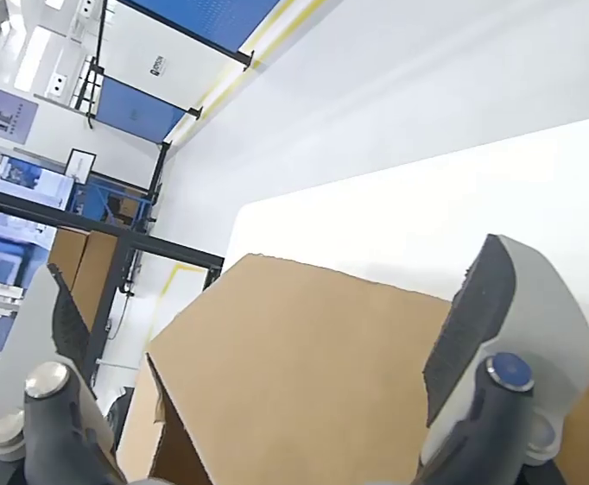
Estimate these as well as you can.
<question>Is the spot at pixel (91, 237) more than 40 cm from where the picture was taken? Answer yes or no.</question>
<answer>Yes.</answer>
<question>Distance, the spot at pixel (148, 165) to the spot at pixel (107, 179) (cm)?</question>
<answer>38.5</answer>
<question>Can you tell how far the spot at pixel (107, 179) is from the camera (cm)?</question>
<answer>370.0</answer>
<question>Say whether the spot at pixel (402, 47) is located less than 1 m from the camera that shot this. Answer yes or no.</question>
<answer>No.</answer>
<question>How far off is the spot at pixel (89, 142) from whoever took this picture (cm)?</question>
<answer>363.3</answer>
